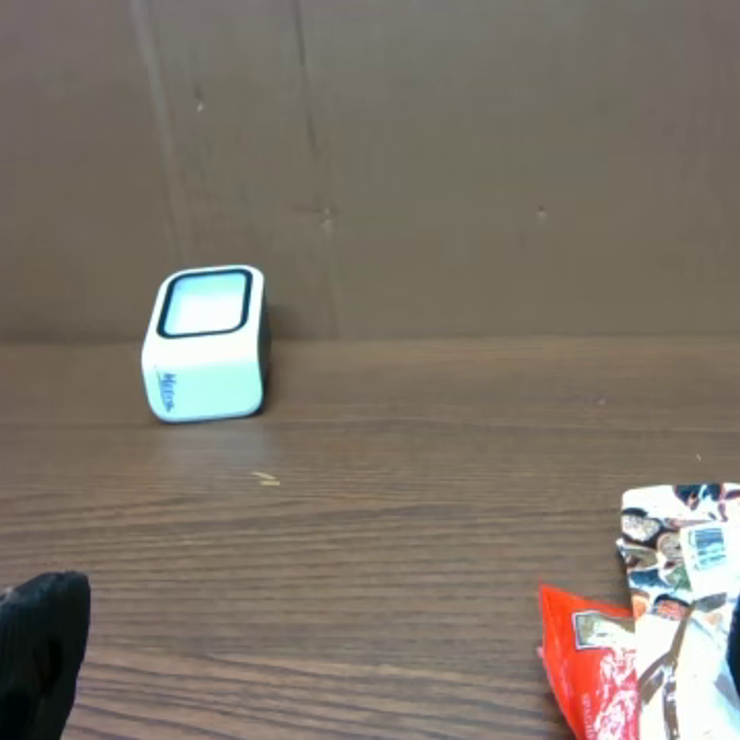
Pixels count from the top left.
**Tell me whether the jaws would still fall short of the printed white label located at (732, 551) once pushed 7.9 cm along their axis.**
yes

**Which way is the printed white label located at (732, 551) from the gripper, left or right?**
Right, no doubt.

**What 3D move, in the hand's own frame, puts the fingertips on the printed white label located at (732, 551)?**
Move the gripper 13.4 cm to the right, 11.1 cm down and 14.6 cm forward.

